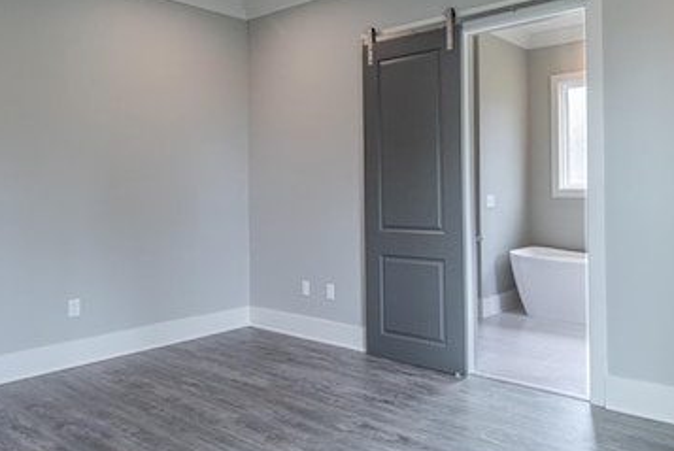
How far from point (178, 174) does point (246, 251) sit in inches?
36.4

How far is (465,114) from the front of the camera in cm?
360

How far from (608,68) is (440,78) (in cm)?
111

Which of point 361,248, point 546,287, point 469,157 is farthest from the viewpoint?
point 546,287

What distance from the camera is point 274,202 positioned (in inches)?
198

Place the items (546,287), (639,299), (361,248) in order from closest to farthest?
(639,299)
(361,248)
(546,287)

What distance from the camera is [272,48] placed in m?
4.97

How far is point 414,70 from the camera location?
382cm

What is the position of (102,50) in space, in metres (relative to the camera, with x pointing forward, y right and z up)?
(4.37, -1.67, 1.29)

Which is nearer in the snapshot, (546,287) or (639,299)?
(639,299)

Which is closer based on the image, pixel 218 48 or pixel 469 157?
pixel 469 157

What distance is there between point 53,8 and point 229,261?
2300 millimetres

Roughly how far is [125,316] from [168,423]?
1.59 m

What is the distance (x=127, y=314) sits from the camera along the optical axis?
456 centimetres

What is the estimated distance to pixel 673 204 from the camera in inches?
106

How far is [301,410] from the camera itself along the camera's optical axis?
10.6ft

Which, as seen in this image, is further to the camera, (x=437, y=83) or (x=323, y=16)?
(x=323, y=16)

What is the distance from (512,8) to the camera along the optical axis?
3279 mm

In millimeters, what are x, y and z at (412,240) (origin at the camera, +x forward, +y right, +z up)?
(3897, 538, -102)

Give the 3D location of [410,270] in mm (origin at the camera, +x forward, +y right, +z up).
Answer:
(3924, 528, -313)

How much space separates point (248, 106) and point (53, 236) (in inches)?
75.6

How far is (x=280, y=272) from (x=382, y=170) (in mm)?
1463

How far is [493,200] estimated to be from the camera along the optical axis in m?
5.52
